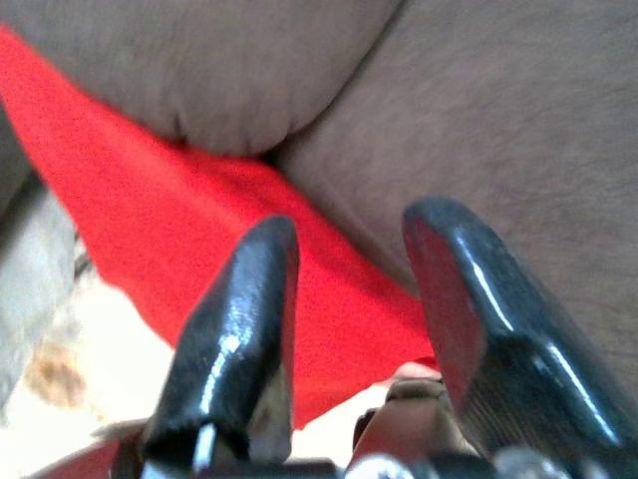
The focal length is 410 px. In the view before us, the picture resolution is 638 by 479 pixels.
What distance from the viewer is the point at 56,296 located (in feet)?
2.910

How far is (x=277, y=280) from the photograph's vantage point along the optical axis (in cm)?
6.5

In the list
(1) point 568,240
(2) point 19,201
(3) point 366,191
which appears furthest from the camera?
(2) point 19,201

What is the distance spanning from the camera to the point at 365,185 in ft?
0.821

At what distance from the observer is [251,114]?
8.69 inches

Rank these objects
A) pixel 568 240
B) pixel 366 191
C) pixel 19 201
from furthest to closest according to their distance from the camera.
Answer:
pixel 19 201
pixel 366 191
pixel 568 240

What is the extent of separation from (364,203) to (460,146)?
2.53 inches

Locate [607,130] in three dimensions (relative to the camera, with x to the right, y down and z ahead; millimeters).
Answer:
(145, -53, 199)

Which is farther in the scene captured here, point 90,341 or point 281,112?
point 90,341

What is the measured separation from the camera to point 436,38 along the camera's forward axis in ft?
0.768

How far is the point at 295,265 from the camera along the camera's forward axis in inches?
3.08

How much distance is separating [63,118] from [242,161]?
0.128m

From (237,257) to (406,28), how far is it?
22.6 cm

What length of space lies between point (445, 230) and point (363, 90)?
19.6 centimetres

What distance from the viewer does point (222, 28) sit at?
193 millimetres

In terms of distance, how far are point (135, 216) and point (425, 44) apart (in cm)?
20.8

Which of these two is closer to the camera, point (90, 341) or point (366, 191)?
point (366, 191)

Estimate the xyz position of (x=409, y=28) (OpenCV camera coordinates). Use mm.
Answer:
(55, -125, 241)

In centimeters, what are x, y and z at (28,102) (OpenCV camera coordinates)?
(-21.2, -9.8, 29.3)

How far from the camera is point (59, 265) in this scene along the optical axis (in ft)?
2.932

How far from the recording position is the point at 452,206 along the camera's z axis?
0.081 metres

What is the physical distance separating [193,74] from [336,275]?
0.126 m

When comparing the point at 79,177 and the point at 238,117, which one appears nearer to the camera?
the point at 238,117
